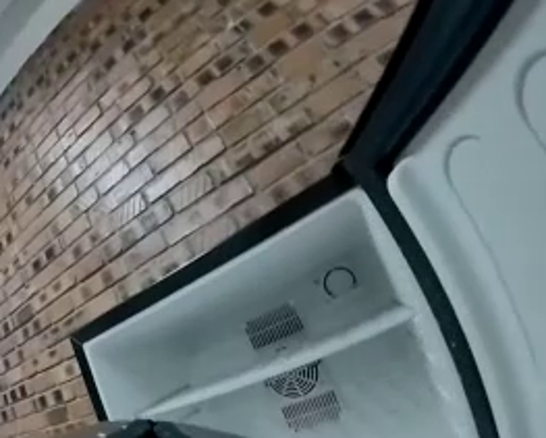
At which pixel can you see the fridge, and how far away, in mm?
[279,343], 480 mm

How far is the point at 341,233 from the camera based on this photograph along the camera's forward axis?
1.115 feet

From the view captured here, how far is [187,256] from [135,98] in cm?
47.8

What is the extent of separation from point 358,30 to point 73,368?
3.732 ft

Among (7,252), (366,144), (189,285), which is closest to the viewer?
(366,144)

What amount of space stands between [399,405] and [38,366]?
99.3 cm

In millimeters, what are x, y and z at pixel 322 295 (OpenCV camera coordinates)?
(77, 112, 478)

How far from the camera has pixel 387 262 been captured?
0.296 m

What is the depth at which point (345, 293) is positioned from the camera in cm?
47.0

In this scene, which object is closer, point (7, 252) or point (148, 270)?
point (148, 270)

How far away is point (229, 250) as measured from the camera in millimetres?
307

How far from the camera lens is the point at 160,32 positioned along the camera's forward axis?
2.711 feet

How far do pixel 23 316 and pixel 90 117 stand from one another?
0.705 meters

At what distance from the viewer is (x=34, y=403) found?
70.8 centimetres

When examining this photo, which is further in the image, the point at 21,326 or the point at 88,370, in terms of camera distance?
the point at 21,326

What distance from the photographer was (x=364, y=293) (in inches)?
18.23

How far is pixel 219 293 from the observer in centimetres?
36.0

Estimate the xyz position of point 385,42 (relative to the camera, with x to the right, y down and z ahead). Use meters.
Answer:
(0.260, -0.378, 0.686)
